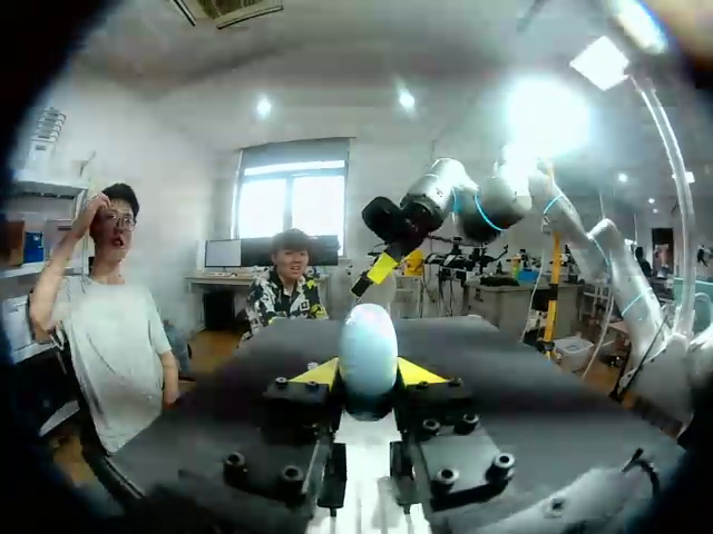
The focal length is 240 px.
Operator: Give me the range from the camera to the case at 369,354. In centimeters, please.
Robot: 8.7 centimeters
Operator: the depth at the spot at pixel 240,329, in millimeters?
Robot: 2493 millimeters
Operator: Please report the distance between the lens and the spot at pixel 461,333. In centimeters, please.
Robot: 57.9 centimeters
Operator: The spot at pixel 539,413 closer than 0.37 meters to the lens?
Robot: yes
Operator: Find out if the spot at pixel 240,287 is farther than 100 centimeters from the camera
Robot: yes
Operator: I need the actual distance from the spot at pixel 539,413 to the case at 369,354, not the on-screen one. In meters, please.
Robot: 0.309 meters
